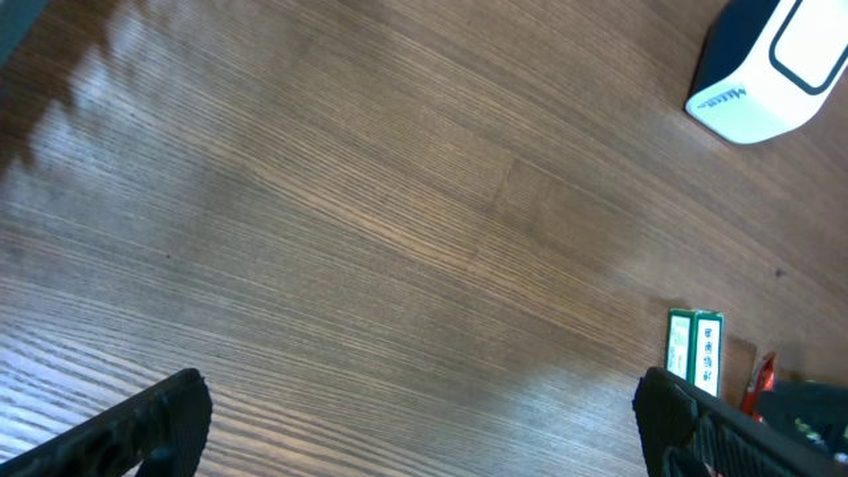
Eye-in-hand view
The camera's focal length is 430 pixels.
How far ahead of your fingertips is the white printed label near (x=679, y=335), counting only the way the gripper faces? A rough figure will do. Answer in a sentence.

Measured along the approach axis, the fingertips are short of the white printed label near (x=679, y=335) by 0.22 m.

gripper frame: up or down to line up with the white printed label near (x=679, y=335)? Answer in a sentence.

In the tool frame, the vertical direction toward the white printed label near (x=679, y=335) is down.

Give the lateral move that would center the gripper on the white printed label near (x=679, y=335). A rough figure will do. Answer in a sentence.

Measured left/right from the fingertips, the white printed label near (x=679, y=335) sits 0.21 m right.

